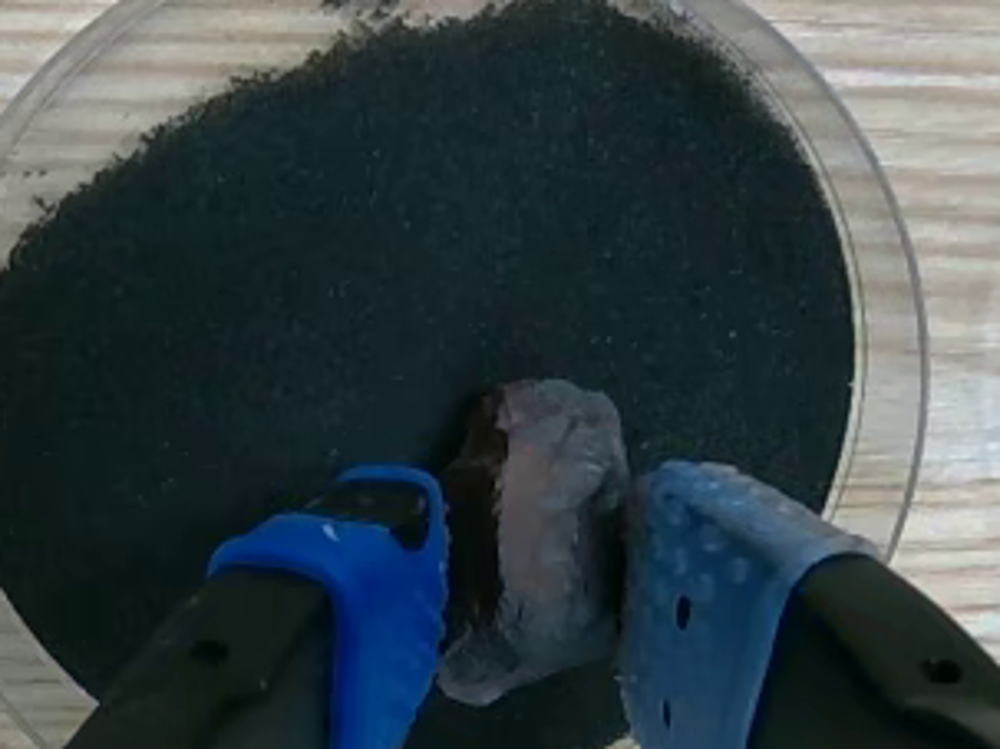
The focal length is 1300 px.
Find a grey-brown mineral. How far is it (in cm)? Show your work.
Location: (539, 536)
Edges: (454, 542), (623, 547)
Apparent size = √((623 − 454)² + (547 − 542)²) = 169 px
Actual size ≈ 1.9 cm
Depth = focal length × actual size / apparent size = 1300 × 1.9 / 169 = 14.6 cm
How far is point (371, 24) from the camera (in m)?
0.110
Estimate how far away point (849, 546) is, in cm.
11.9
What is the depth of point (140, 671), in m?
0.105
